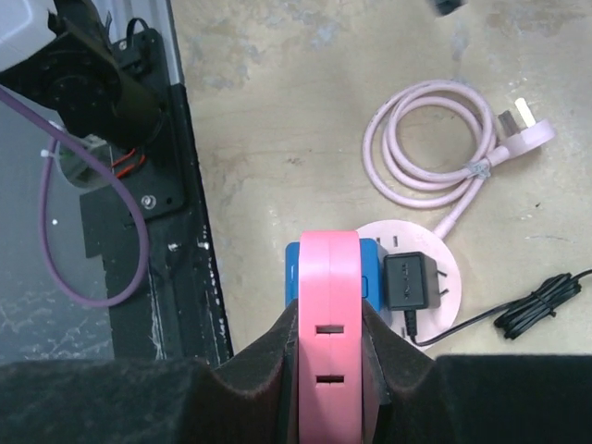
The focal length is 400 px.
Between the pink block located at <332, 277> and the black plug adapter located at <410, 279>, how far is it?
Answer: 148 millimeters
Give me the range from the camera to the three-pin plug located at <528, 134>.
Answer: 268 millimeters
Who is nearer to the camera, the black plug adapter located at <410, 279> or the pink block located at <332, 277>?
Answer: The pink block
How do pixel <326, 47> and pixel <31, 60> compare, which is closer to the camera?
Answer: Pixel <31, 60>
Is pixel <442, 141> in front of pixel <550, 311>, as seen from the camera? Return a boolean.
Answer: False
